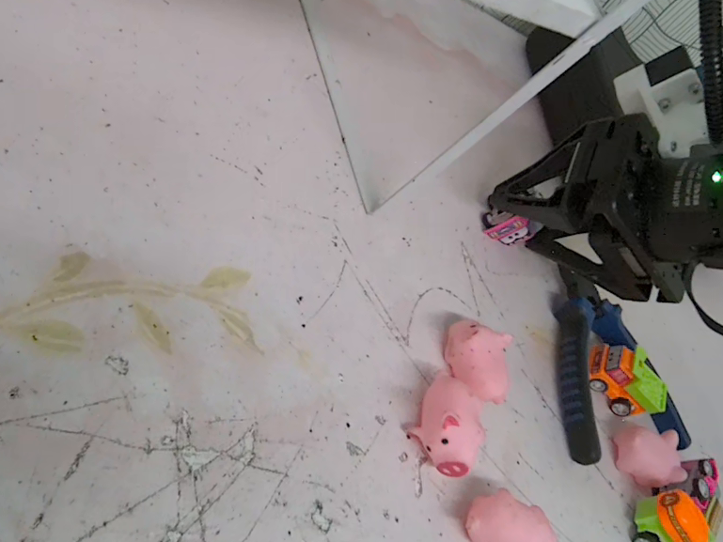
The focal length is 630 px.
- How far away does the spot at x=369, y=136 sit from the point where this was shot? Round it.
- The range from the camera to the spot at x=369, y=136 is 17 inches.
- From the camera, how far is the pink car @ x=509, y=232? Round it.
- Seen from the camera, the pink car @ x=509, y=232 lies at a depth of 18 inches.
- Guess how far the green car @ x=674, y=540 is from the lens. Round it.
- The distance between the lens and the green car @ x=674, y=540 is 16 inches.
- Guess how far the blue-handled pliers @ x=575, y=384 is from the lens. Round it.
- From the lens, the blue-handled pliers @ x=575, y=384 is about 17 inches away.
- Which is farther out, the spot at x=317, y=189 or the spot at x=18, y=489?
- Looking at the spot at x=317, y=189 and the spot at x=18, y=489, the one further back is the spot at x=317, y=189.
